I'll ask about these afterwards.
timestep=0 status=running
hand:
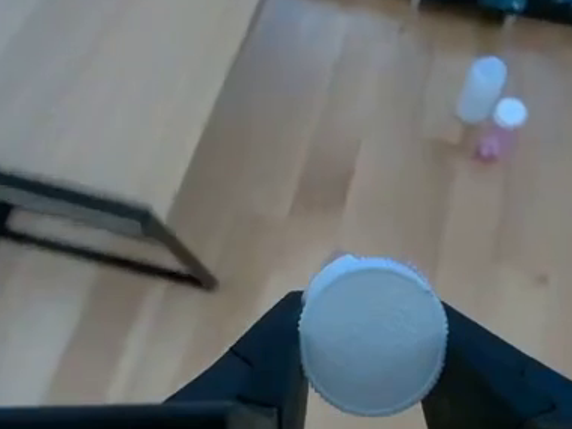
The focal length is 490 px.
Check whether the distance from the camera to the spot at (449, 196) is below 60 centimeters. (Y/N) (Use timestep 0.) Y.
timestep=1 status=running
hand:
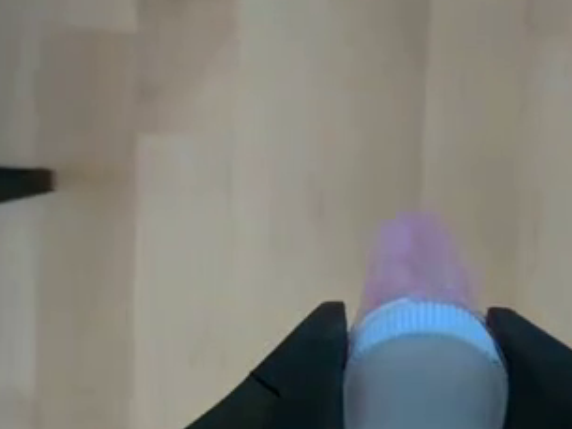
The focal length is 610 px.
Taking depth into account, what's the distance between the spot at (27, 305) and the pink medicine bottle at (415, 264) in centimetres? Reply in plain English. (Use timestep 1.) The distance separating the spot at (27, 305) and the pink medicine bottle at (415, 264) is roughly 26.4 centimeters.
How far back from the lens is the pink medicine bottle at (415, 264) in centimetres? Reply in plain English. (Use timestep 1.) The z-distance from the camera to the pink medicine bottle at (415, 264) is 10.7 centimeters.
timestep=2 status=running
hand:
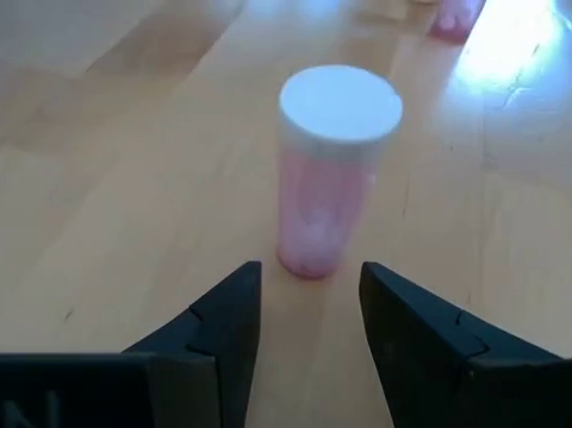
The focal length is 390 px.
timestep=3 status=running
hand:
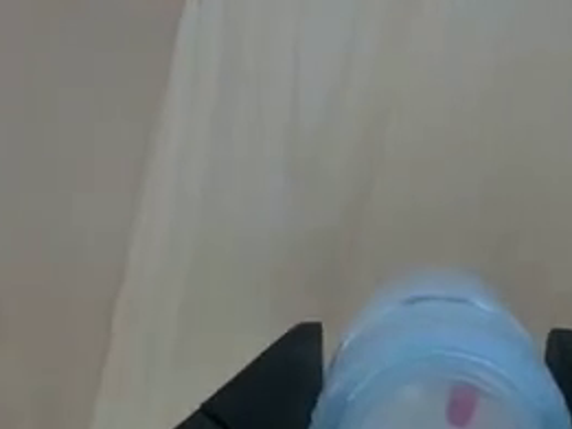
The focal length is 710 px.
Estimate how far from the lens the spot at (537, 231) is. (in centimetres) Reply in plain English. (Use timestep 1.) The spot at (537, 231) appears at a camera distance of 28.9 centimeters.
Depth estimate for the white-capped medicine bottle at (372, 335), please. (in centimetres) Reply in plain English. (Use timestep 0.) The distance from the camera to the white-capped medicine bottle at (372, 335) is 8.4 centimeters.
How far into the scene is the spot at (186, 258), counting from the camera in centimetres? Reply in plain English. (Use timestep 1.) The scene depth at the spot at (186, 258) is 31.0 centimeters.
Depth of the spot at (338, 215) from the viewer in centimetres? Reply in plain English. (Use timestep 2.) The distance between the camera and the spot at (338, 215) comes out to 9.8 centimeters.
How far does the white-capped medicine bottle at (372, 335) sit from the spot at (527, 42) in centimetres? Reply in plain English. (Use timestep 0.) In the real scene, the spot at (527, 42) and the white-capped medicine bottle at (372, 335) are separated by 54.2 centimeters, point to point.
